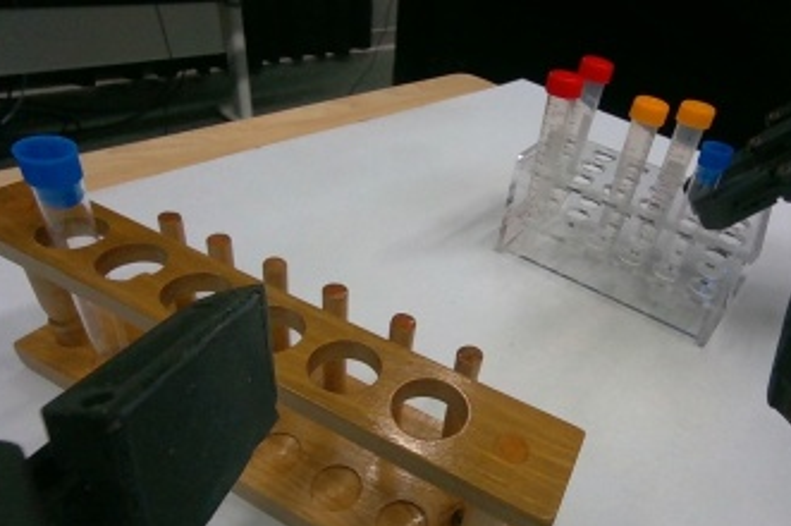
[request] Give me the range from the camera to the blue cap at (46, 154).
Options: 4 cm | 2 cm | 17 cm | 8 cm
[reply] 17 cm
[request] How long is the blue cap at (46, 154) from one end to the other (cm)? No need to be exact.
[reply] 2 cm
